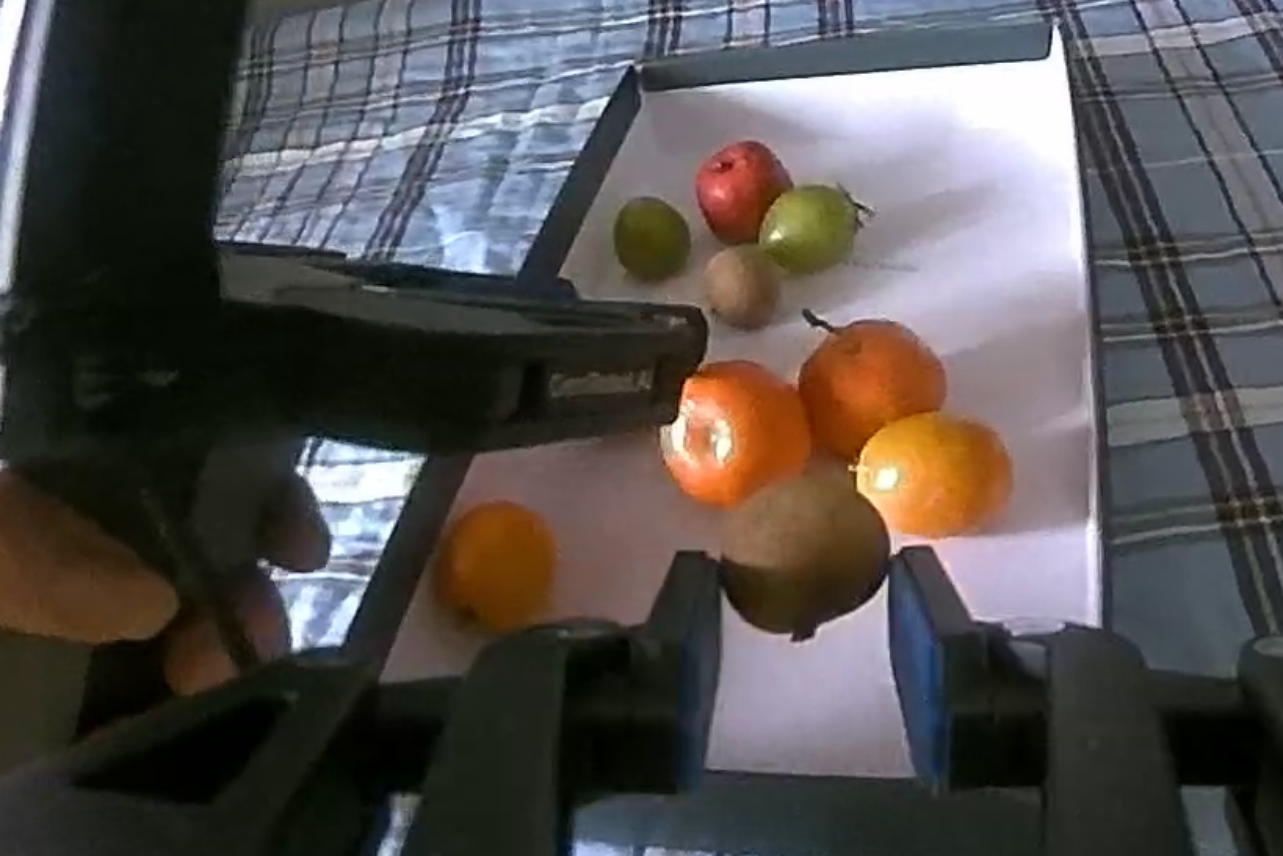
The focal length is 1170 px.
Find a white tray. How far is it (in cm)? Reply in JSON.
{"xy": [964, 168], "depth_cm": 42.3}
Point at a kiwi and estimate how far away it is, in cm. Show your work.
Location: (807, 551)
Edge pixels: (763, 491), (840, 615)
Size in pixels = √((840 - 763)² + (615 - 491)²) = 146 px
Real size ≈ 1.8 cm
Depth = focal length × real size / size in pixels = 1170 × 1.8 / 146 = 14.4 cm
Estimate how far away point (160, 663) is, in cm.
16.3
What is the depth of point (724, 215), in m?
0.404
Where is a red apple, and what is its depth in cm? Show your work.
Location: (746, 176)
Edge pixels: (709, 228), (767, 146)
Size in pixels = √((767 - 709)² + (228 - 146)²) = 100 px
Real size ≈ 3.5 cm
Depth = focal length × real size / size in pixels = 1170 × 3.5 / 100 = 41.0 cm
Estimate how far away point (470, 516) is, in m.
0.295
